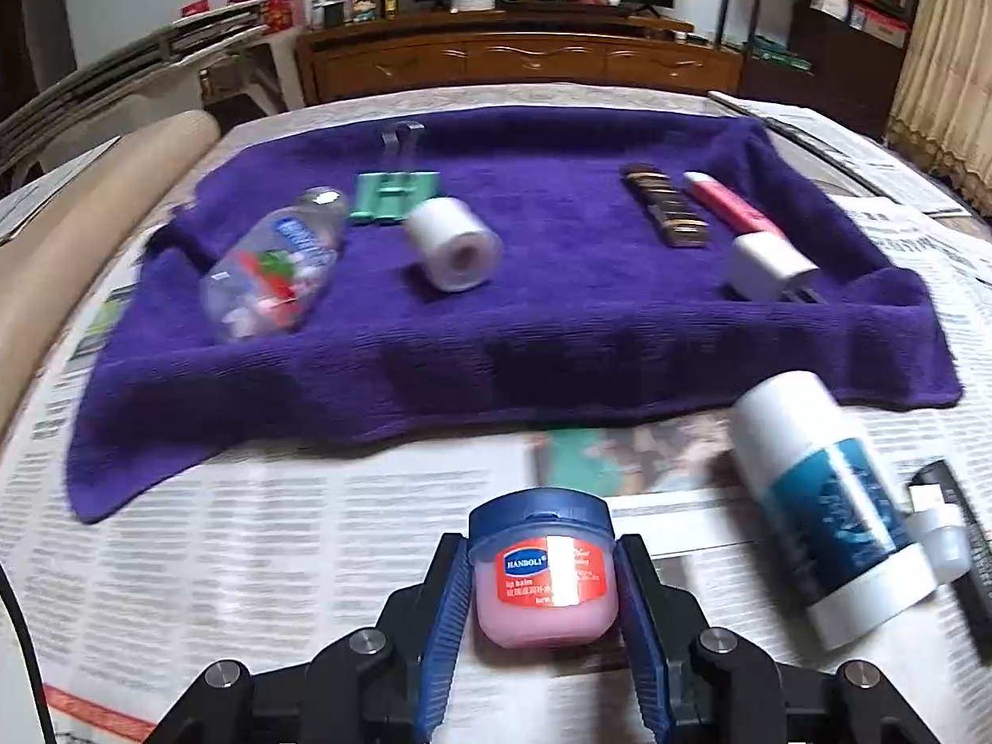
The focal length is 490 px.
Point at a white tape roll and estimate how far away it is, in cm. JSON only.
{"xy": [454, 243], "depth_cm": 17.5}
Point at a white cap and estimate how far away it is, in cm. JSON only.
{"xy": [940, 532], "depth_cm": 11.4}
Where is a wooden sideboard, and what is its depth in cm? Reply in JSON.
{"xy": [515, 59], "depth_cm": 154.9}
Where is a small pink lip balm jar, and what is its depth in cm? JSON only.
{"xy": [543, 573], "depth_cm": 10.6}
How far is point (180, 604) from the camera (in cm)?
11.3
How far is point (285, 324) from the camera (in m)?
0.165
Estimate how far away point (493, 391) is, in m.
0.144
